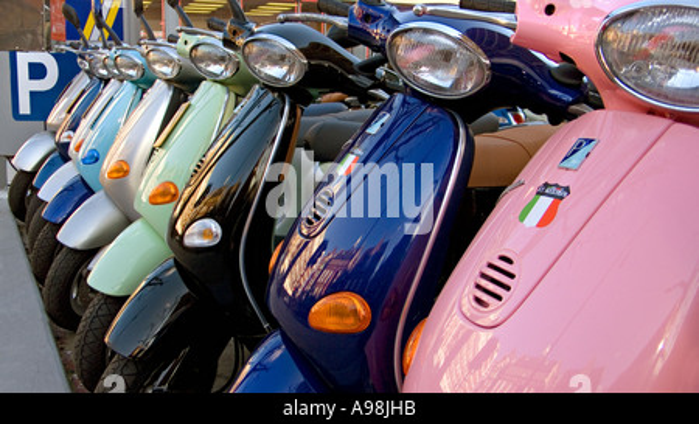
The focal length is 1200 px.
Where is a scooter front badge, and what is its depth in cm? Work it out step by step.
Position in the image: (544, 205)
Edge pixels: (525, 225), (563, 187)
Size in pixels = √((563 - 525)² + (225 - 187)²) = 54 px
Physical size ≈ 7.3 cm
Depth = focal length × physical size / size in pixels = 1200 × 7.3 / 54 = 162.2 cm
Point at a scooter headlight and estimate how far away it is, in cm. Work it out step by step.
Position in the image: (438, 59)
Edge pixels: (389, 41), (488, 79)
Size in pixels = √((488 - 389)² + (79 - 41)²) = 106 px
Physical size ≈ 17.2 cm
Depth = focal length × physical size / size in pixels = 1200 × 17.2 / 106 = 194.7 cm
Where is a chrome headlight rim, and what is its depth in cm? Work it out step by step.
Position in the image: (451, 36)
Edge pixels: (387, 39), (490, 76)
Size in pixels = √((490 - 387)² + (76 - 39)²) = 109 px
Physical size ≈ 17.1 cm
Depth = focal length × physical size / size in pixels = 1200 × 17.1 / 109 = 188.3 cm
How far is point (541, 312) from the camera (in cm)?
153.2
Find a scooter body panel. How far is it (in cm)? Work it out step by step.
Position in the image: (373, 241)
Edge pixels: (323, 375), (429, 104)
Size in pixels = √((429 - 323)² + (375 - 104)²) = 291 px
Physical size ≈ 46.8 cm
Depth = focal length × physical size / size in pixels = 1200 × 46.8 / 291 = 193.0 cm
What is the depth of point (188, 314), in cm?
249.6
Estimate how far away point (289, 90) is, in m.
2.54
